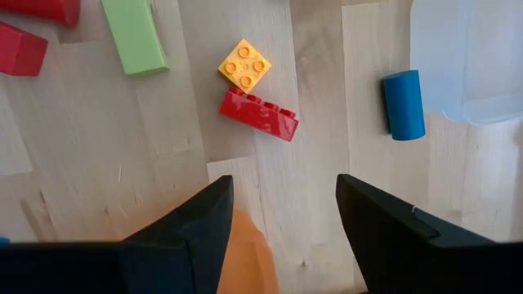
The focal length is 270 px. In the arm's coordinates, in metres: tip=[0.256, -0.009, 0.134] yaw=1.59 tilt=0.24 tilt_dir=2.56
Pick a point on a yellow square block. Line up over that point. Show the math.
Yellow square block: at (244, 66)
Going straight down, the gripper lands at: (251, 142)
Error right in the picture ≈ -0.008 m
Error up in the picture ≈ 0.066 m
Picture right, in the arm's axes = (cos(yaw), sin(yaw)) = (cos(1.59), sin(1.59)) = (-0.019, 1.000)
Picture up, in the arm's axes = (-sin(yaw), cos(yaw)) = (-1.000, -0.019)
Move = error right × picture right + error up × picture up = -0.008 × (-0.019, 1.000) + 0.066 × (-1.000, -0.019) = (-0.066, -0.009) m
New position = tip + move = (0.256, -0.009) + (-0.066, -0.009) = (0.190, -0.018) m
Length of the move = √((-0.066)² + (-0.009)²) = 0.067 m
Lined up before the move (within 0.02 m)? 0.067 ≥ 0.02, so no
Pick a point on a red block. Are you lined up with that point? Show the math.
Red block: at (257, 114)
Going straight down, the gripper lands at: (251, 142)
Error right in the picture ≈ 0.003 m
Error up in the picture ≈ 0.028 m
Picture right, in the arm's axes = (cos(yaw), sin(yaw)) = (cos(1.59), sin(1.59)) = (-0.019, 1.000)
Picture up, in the arm's axes = (-sin(yaw), cos(yaw)) = (-1.000, -0.019)
Move = error right × picture right + error up × picture up = 0.003 × (-0.019, 1.000) + 0.028 × (-1.000, -0.019) = (-0.028, 0.002) m
New position = tip + move = (0.256, -0.009) + (-0.028, 0.002) = (0.228, -0.007) m
Length of the move = √((-0.028)² + 0.002²) = 0.028 m
Lined up (within 0.02 m)? 0.028 ≥ 0.02, so no
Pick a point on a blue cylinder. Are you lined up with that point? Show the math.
Blue cylinder: at (405, 104)
Going straight down, the gripper lands at: (251, 142)
Error right in the picture ≈ 0.139 m
Error up in the picture ≈ 0.037 m
Picture right, in the arm's axes = (cos(yaw), sin(yaw)) = (cos(1.59), sin(1.59)) = (-0.019, 1.000)
Picture up, in the arm's axes = (-sin(yaw), cos(yaw)) = (-1.000, -0.019)
Move = error right × picture right + error up × picture up = 0.139 × (-0.019, 1.000) + 0.037 × (-1.000, -0.019) = (-0.040, 0.138) m
New position = tip + move = (0.256, -0.009) + (-0.040, 0.138) = (0.216, 0.129) m
Length of the move = √((-0.040)² + 0.138²) = 0.144 m
Lined up (within 0.02 m)? 0.144 ≥ 0.02, so no
